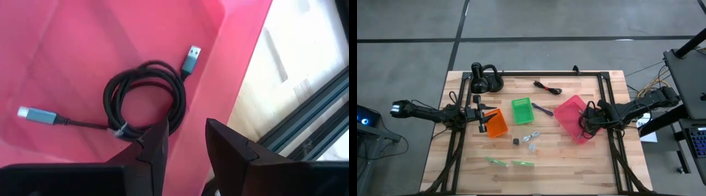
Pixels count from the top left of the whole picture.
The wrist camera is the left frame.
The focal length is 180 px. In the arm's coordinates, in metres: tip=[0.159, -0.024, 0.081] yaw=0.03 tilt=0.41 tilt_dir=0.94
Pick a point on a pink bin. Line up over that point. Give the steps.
Pink bin: at (65, 43)
Where the gripper would land: (160, 110)
Error right in the image ≈ -0.096 m
Error up in the image ≈ 0.069 m
Image right, in the arm's axes = (cos(yaw), sin(yaw)) = (cos(0.03), sin(0.03)) = (1.000, 0.030)
Image up, in the arm's axes = (-sin(yaw), cos(yaw)) = (-0.030, 1.000)
Move = error right * image right + error up * image up = -0.096 * (1.000, 0.030) + 0.069 * (-0.030, 1.000) = (-0.098, 0.066) m
Target = tip + move = (0.159, -0.024) + (-0.098, 0.066) = (0.061, 0.042) m
Distance to move = sqrt((-0.098)^2 + 0.066^2) = 0.118 m
Lined up already (within 0.02 m)? 0.118 >= 0.02, so no
